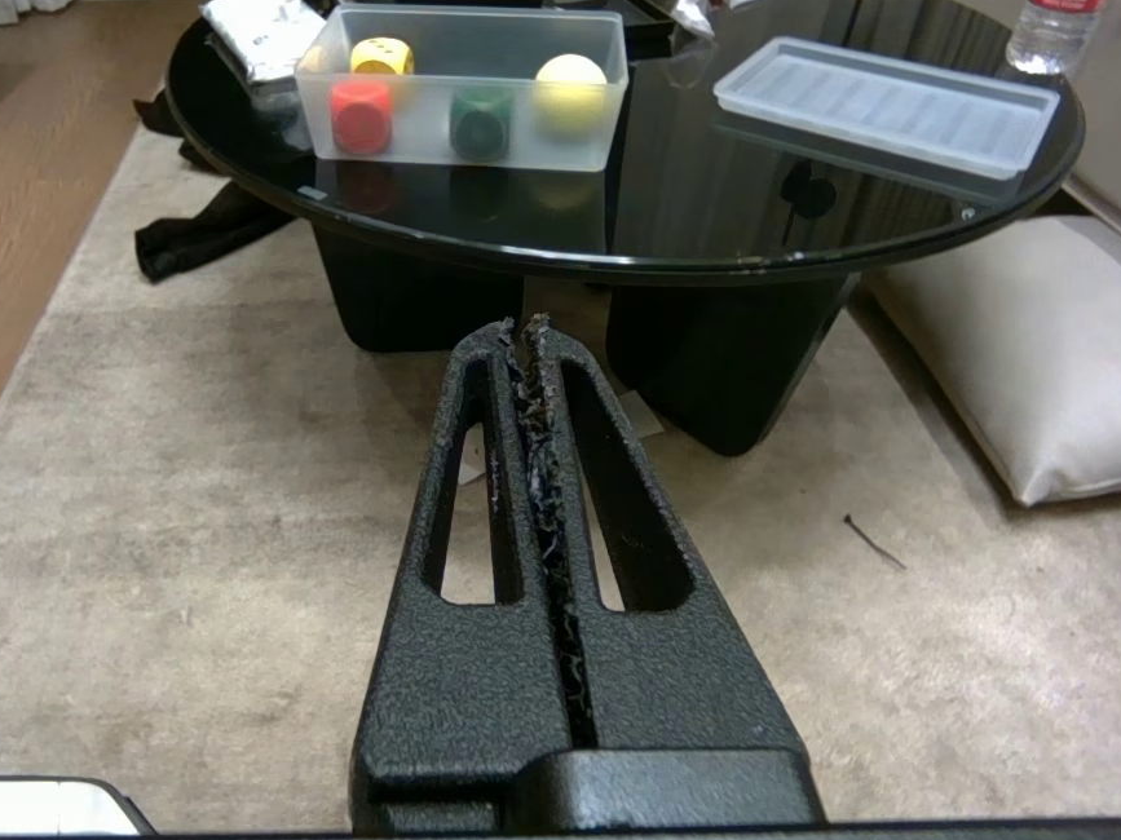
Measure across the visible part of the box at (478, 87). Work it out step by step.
True size ≈ 24.9 cm
Edge pixels: (296, 80), (623, 93)
Size in the image = √((623 − 296)² + (93 − 80)²) = 327 px
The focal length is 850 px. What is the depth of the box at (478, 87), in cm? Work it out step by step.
Depth = focal length × true size / size in the image = 850 × 24.9 / 327 = 64.7 cm
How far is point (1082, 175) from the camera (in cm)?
119.6
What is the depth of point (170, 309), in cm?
124.5
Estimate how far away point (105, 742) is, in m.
0.750
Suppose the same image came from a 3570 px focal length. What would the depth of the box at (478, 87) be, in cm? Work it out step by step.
Depth = focal length × true size / size in the image = 3570 × 24.9 / 327 = 271.8 cm
